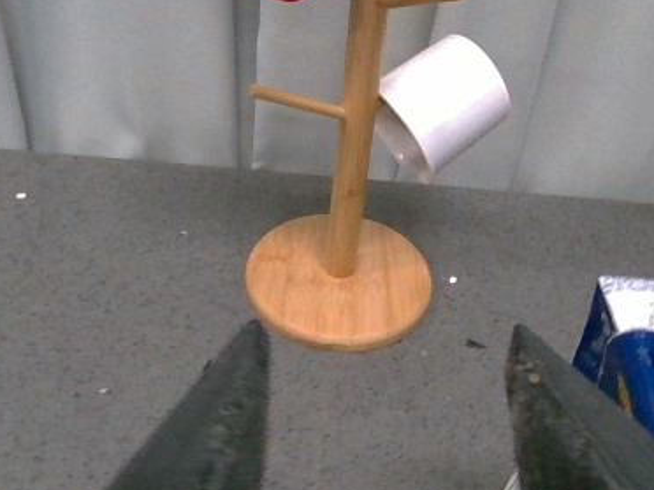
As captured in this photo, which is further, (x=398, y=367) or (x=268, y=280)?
(x=268, y=280)

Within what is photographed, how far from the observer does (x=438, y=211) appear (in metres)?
0.577

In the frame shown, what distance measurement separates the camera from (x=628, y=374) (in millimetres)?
189

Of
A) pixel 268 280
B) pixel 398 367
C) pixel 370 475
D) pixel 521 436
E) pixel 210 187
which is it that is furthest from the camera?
pixel 210 187

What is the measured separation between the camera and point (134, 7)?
51.6cm

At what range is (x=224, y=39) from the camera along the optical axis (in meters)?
0.527

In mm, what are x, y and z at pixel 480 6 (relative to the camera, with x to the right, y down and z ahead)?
(109, -169, 491)

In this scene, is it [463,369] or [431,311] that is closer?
[463,369]

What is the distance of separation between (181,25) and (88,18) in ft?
0.248

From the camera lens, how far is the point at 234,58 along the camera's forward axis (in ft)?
1.779

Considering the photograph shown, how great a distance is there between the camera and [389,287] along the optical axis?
480 millimetres

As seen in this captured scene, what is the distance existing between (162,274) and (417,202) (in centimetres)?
21.9

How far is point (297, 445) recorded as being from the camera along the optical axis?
38.9cm

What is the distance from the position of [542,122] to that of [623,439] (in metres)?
0.533

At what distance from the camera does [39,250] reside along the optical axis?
1.630 ft

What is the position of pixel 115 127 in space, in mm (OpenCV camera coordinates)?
(-179, -100, 588)

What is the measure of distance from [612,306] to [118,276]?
361 mm

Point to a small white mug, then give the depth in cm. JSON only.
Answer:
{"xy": [447, 104], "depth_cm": 39.9}

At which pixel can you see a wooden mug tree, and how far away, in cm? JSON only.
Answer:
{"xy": [352, 136], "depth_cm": 41.0}
